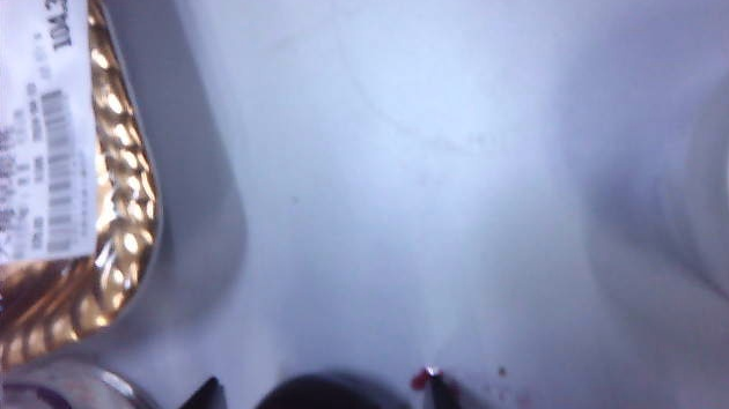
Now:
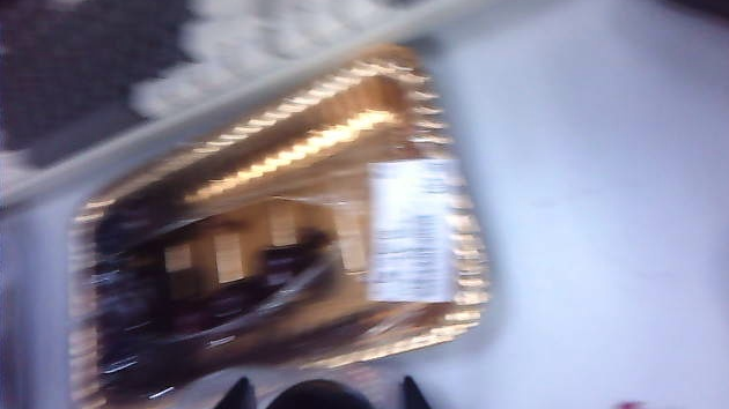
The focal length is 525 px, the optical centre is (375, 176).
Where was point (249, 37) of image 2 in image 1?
out of view
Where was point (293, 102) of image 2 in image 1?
out of view
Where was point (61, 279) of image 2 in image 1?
out of view
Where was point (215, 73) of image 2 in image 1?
out of view
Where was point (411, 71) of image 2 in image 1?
out of view
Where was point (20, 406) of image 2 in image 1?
out of view
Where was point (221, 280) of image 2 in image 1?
out of view
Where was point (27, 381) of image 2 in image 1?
out of view
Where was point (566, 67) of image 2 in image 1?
out of view
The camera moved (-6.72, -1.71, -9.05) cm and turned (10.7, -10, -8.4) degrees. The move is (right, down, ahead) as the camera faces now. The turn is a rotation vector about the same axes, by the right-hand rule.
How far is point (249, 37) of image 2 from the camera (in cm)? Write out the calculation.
Same point in image 1: out of view, so can't triangulate
Depth ≈ 27.5 cm
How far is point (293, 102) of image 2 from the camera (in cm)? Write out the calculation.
Same point in image 1: out of view, so can't triangulate
Depth ≈ 27.0 cm
